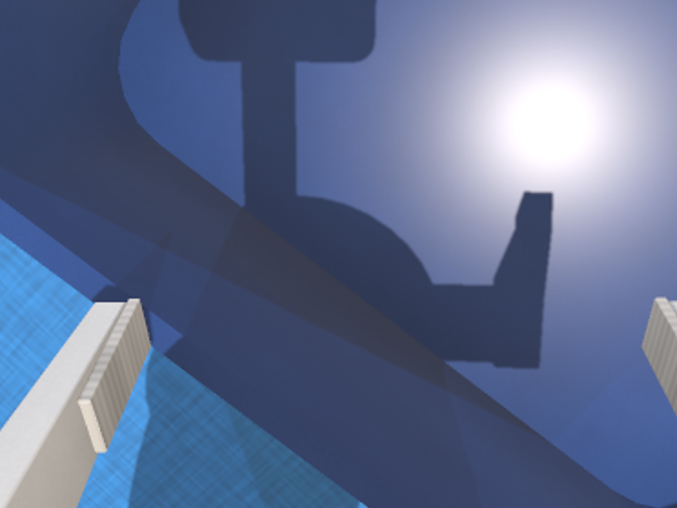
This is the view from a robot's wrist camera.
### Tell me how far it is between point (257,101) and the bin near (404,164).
5.1 cm

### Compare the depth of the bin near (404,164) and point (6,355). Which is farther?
Point (6,355)

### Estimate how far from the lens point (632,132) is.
19.7 cm

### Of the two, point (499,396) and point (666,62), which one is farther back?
Point (499,396)

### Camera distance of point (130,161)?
19.3 cm

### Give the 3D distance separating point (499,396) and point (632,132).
9.6 cm

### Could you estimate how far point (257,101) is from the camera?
21.1 cm

